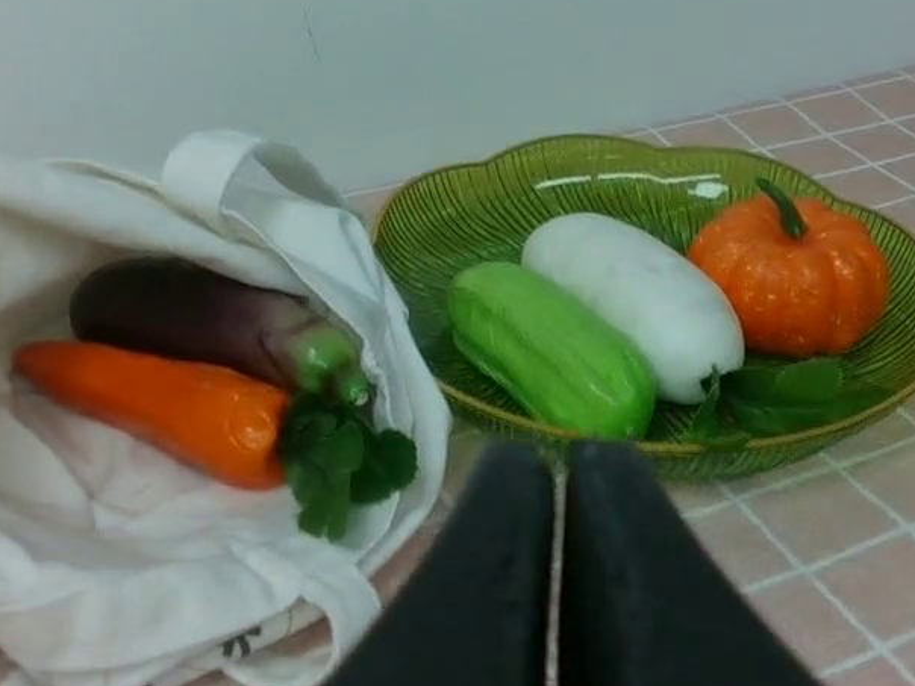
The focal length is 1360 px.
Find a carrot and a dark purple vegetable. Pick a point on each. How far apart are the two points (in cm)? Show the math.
Carrot: pixel (161, 402), depth ≈ 48.6 cm
Dark purple vegetable: pixel (184, 314), depth ≈ 50.2 cm
Gap in the image plane ≈ 3.0 cm
Depth gap = 50.2 − 48.6 = 1.6 cm
Distance = √(gap in the image plane² + depth gap²) = √(3.0² + 1.6²) = 3.4 cm
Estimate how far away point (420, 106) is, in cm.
71.5
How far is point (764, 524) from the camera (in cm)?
49.2
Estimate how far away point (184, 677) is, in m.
0.396
